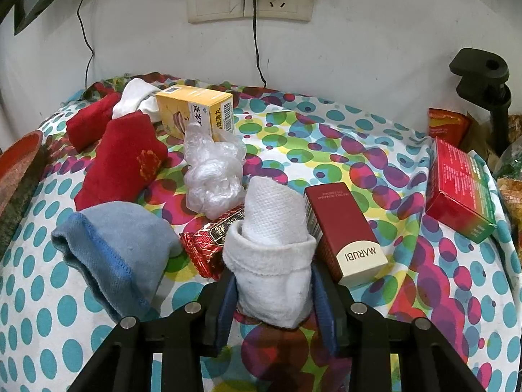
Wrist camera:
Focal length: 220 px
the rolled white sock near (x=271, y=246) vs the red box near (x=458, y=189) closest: rolled white sock
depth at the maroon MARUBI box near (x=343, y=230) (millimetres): 115
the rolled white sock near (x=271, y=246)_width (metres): 0.04
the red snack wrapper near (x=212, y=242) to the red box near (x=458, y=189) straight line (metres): 0.20
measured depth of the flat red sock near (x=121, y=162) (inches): 5
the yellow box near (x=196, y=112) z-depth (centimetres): 17
